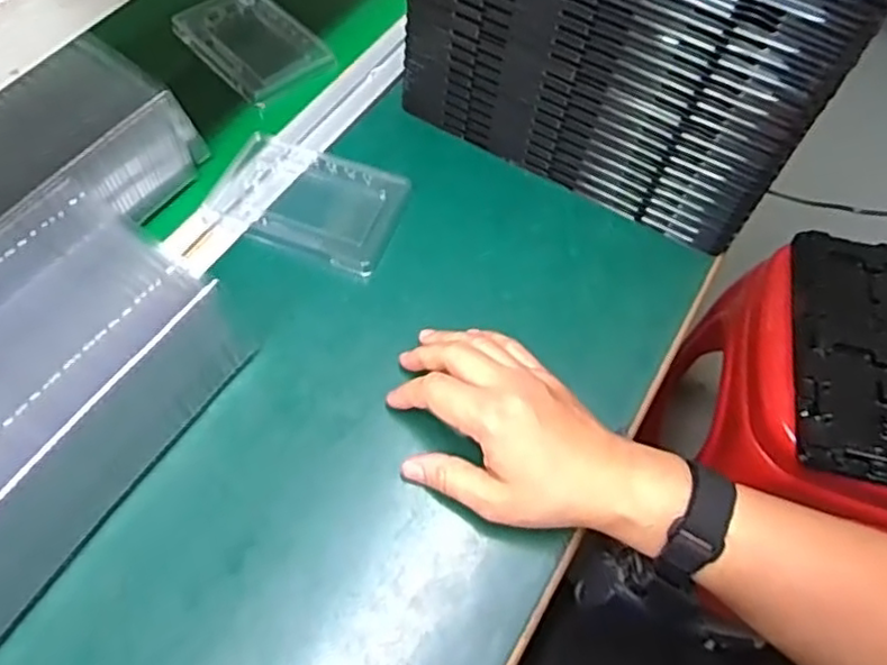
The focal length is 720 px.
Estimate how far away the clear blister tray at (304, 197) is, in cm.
53.2
